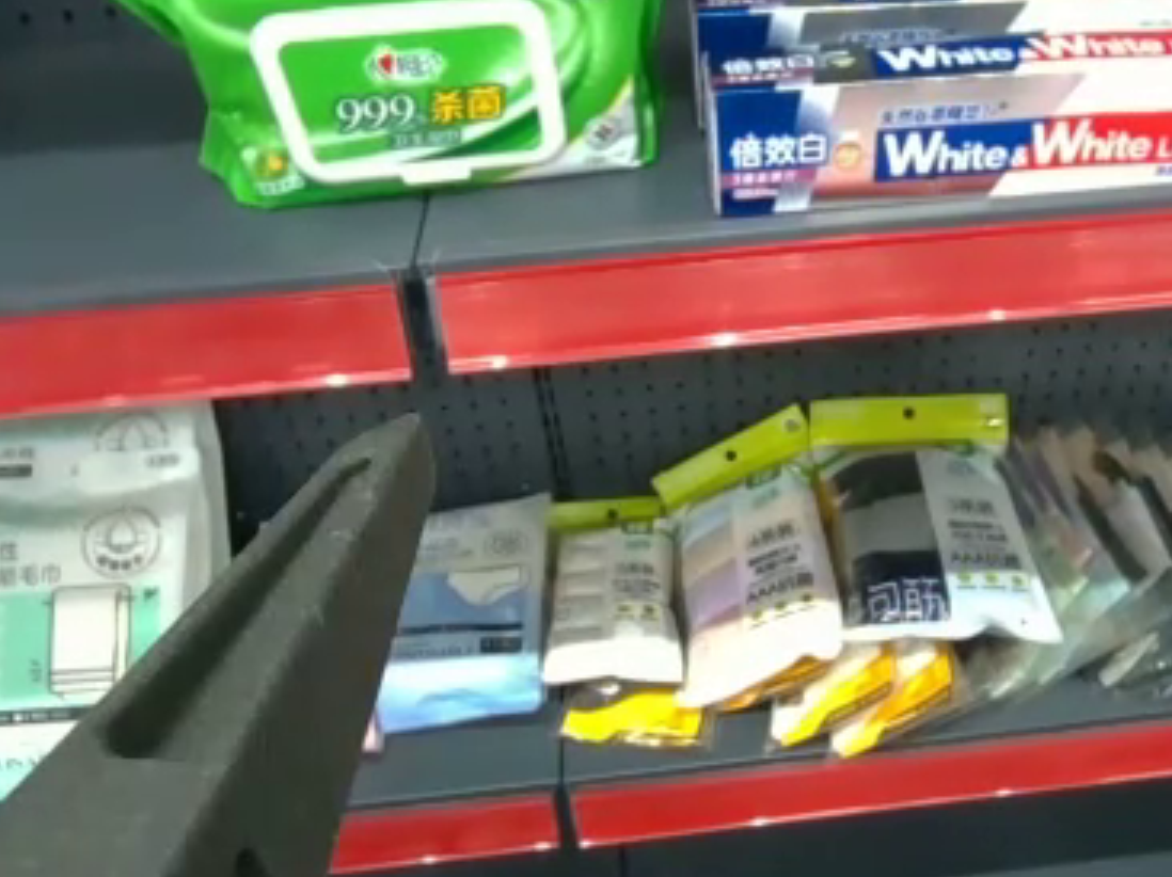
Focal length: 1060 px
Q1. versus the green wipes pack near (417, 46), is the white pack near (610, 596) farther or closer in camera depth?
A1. farther

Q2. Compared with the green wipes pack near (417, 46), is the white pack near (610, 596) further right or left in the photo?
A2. right

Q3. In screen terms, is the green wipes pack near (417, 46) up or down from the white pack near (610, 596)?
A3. up

